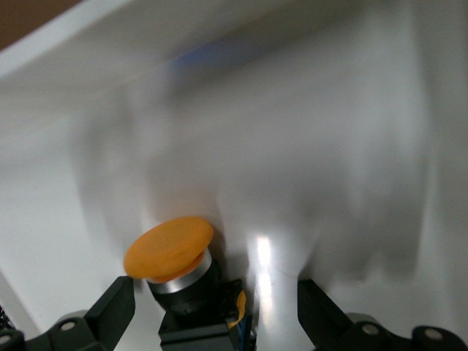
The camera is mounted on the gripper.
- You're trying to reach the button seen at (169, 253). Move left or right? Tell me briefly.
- The button seen at (169, 253)? left.
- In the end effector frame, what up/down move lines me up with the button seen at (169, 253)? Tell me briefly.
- Approximately 1.4 inches up.
